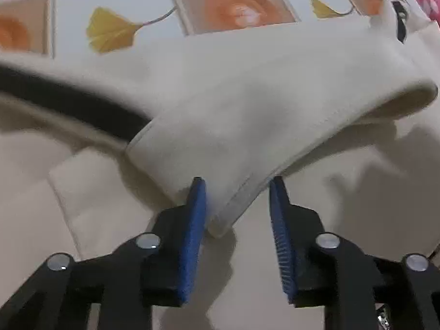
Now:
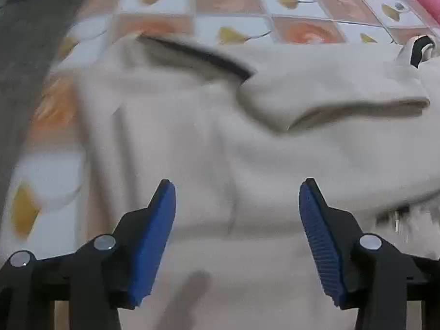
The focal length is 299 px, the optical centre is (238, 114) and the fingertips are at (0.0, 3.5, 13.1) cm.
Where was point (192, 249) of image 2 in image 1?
out of view
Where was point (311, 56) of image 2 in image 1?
[243, 62]
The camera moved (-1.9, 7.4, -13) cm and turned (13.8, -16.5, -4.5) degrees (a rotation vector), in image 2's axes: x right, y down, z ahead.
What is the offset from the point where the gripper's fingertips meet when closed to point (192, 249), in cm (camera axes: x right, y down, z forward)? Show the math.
In image 1: out of view, so can't triangulate
Depth by eye ≈ 17.0 cm
Right of the camera ≈ -2.8 cm
Down from the camera ≈ 8.4 cm
From the fingertips = (right, down, depth) − fingertips = (-2.8, 8.4, 17.0) − (0.0, 3.5, 13.1) = (-2.8, 4.9, 3.9) cm
Is that point where the fingertips would close? no
